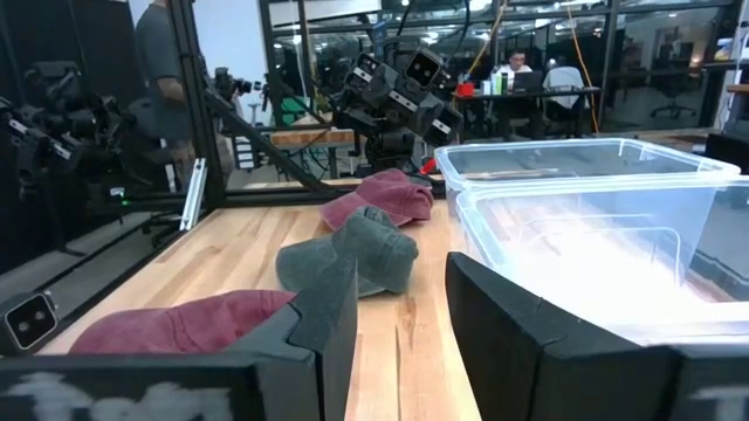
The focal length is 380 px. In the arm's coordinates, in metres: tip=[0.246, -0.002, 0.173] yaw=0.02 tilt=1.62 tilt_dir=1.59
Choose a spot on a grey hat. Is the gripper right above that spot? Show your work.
Grey hat: at (368, 237)
Going straight down, the gripper lands: below the image
Error right in the image ≈ -0.026 m
Error up in the image ≈ 0.319 m
Image right, in the arm's axes = (cos(yaw), sin(yaw)) = (cos(0.02), sin(0.02)) = (1.000, 0.020)
Image up, in the arm's axes = (-sin(yaw), cos(yaw)) = (-0.020, 1.000)
Move = error right × image right + error up × image up = -0.026 × (1.000, 0.020) + 0.319 × (-0.020, 1.000) = (-0.032, 0.318) m
New position = tip + move = (0.246, -0.002) + (-0.032, 0.318) = (0.214, 0.316) m
Length of the move = √((-0.032)² + 0.318²) = 0.320 m
Lined up (within 0.02 m)? 0.320 ≥ 0.02, so no
